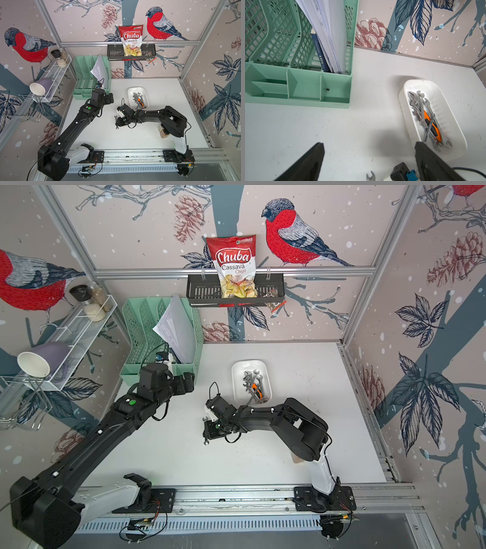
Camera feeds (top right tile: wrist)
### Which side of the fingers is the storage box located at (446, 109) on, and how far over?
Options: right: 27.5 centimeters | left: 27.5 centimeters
right: 27.5 centimeters

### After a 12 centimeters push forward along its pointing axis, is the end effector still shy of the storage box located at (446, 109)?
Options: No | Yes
Yes

